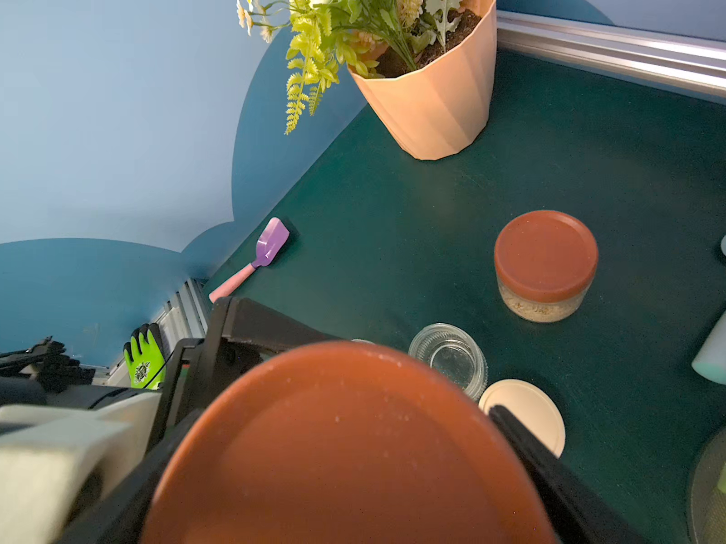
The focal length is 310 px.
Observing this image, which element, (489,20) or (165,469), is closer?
(165,469)

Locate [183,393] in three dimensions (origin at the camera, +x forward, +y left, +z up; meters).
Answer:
(0.124, 0.075, -0.047)

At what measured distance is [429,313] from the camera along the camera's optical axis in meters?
0.435

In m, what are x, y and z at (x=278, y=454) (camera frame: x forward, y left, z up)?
(0.069, 0.019, -0.038)

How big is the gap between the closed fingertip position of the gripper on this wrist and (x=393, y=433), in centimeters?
3.4

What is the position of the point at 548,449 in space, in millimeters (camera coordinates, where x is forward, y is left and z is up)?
(80, -44, -40)

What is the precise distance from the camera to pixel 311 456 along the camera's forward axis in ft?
0.226

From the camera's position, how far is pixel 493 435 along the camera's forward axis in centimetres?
6.7

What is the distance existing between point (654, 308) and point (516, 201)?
0.593 ft

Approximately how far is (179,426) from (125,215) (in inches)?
23.98

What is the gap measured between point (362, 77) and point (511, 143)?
245 millimetres

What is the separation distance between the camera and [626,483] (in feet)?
1.019

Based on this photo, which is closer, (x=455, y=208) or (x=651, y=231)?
(x=651, y=231)

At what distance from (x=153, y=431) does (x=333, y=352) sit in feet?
0.282

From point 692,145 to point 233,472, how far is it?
539 millimetres

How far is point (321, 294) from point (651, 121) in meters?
0.493

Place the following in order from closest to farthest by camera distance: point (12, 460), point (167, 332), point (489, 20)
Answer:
point (12, 460) → point (489, 20) → point (167, 332)

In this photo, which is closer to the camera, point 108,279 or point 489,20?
point 489,20

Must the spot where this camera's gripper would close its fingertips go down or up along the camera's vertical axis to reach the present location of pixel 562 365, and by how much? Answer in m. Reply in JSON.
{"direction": "down", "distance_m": 0.049}

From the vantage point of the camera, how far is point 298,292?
0.544 metres

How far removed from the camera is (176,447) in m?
0.077

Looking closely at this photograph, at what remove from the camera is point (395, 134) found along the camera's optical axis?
480 millimetres

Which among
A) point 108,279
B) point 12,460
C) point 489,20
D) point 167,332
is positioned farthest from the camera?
point 167,332

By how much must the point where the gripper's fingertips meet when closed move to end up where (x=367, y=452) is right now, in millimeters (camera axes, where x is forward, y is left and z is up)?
(-29, -8, 9)

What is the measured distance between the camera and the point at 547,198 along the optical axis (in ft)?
1.382

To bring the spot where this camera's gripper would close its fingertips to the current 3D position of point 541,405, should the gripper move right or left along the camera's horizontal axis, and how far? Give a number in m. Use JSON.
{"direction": "right", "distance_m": 0.191}

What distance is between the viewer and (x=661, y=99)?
15.95 inches
